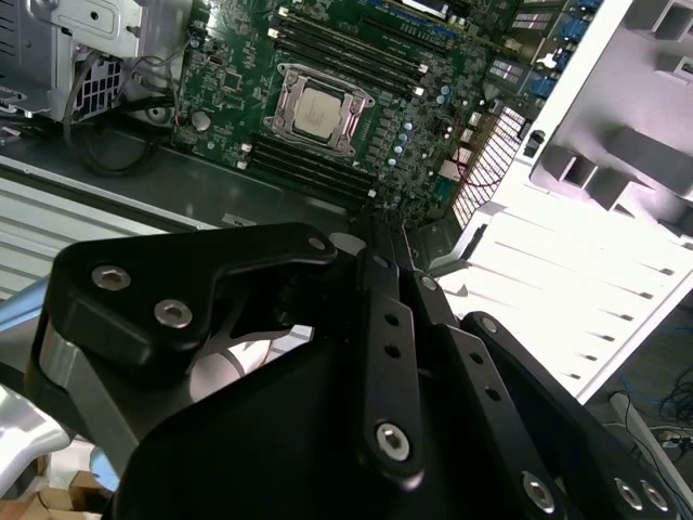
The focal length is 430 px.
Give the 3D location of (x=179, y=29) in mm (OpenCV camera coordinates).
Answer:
(-162, -222, 416)

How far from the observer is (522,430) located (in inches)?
3.10

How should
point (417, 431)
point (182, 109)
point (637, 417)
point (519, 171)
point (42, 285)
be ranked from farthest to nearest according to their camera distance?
point (637, 417) > point (182, 109) > point (42, 285) > point (519, 171) > point (417, 431)

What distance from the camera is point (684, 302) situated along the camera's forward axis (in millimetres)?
1591

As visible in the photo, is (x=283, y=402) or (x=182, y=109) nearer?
(x=283, y=402)

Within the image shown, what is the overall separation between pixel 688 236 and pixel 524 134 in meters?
0.317

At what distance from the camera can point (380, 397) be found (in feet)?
0.236

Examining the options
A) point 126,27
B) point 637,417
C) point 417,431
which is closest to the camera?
point 417,431

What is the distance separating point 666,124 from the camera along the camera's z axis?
17.66 inches

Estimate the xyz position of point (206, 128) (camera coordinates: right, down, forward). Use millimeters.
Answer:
(-148, -136, 455)

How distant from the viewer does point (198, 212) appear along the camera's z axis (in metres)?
0.379

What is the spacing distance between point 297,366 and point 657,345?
2.071m

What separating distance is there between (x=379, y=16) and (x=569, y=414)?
39.9 cm

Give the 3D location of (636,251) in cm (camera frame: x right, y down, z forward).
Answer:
(36.8, -0.6, 53.7)

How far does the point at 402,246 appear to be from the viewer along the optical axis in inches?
5.80

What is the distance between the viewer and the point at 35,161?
1.113 feet

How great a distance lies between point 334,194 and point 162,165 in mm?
182

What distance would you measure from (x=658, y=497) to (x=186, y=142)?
0.481 metres

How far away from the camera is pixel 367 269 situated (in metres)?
0.117

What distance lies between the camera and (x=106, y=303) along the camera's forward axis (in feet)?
0.232

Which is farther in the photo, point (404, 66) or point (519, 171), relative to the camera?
point (404, 66)

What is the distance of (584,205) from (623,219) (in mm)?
55
